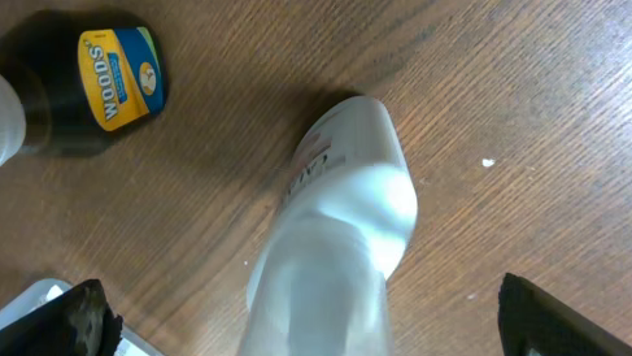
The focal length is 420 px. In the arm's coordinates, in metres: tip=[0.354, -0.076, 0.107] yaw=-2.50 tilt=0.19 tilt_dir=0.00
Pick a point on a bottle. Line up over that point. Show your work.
Bottle: pixel (328, 256)
Going straight down, the gripper lands at: (286, 303)
Gap right in the image: about 0.009 m
Gap up in the image: about 0.010 m
Image right, in the arm's axes = (cos(yaw), sin(yaw)) = (cos(-2.50), sin(-2.50)) = (-0.801, -0.598)
Image up, in the arm's axes = (-sin(yaw), cos(yaw)) = (0.598, -0.801)
Move = gap right * image right + gap up * image up = 0.009 * (-0.801, -0.598) + 0.010 * (0.598, -0.801) = (-0.001, -0.013) m
Target = tip + move = (0.354, -0.076) + (-0.001, -0.013) = (0.353, -0.089) m
Length of the move = sqrt((-0.001)^2 + (-0.013)^2) = 0.013 m
Lined up before moving (within 0.02 m)? 0.013 < 0.02, so yes
